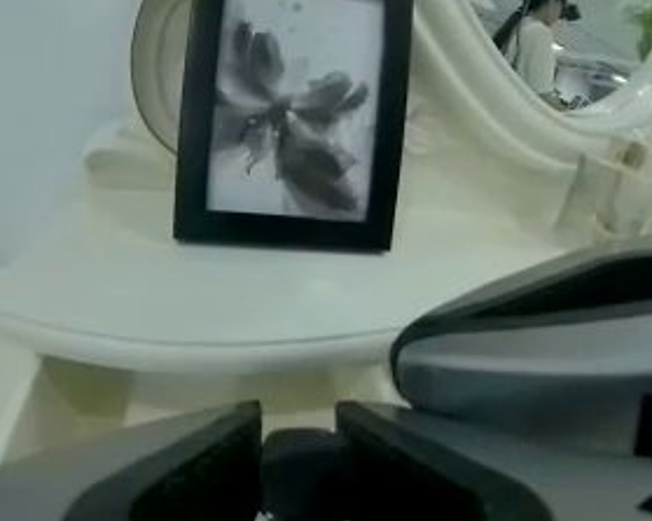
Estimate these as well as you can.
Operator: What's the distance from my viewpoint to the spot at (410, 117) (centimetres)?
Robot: about 23.4 cm
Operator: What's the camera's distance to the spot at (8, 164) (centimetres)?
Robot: about 21.2 cm
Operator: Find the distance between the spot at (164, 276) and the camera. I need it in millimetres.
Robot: about 147 mm
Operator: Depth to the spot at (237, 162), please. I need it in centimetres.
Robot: about 16.6 cm
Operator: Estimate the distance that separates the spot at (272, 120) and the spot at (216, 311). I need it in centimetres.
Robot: about 9.7 cm
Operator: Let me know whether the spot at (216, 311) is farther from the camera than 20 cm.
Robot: nope
